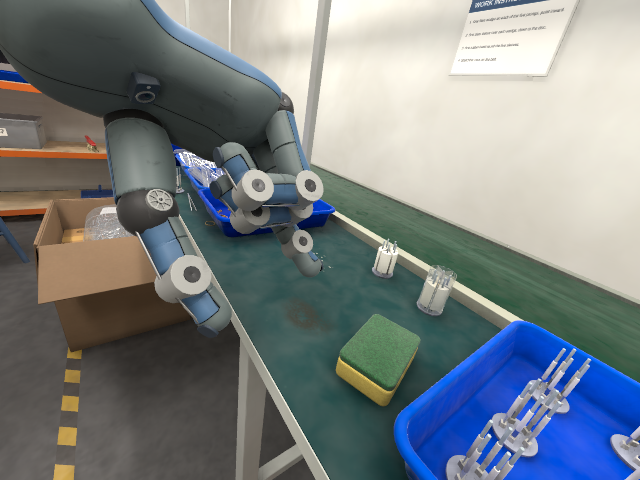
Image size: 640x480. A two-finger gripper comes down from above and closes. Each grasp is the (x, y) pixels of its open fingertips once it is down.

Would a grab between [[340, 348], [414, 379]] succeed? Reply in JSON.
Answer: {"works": true}

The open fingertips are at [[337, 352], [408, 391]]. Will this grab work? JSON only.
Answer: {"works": true}

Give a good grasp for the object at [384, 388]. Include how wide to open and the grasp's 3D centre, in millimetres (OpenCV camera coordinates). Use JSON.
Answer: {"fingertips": [[338, 352], [412, 377]], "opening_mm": 87, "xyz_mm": [63, 145, 321]}

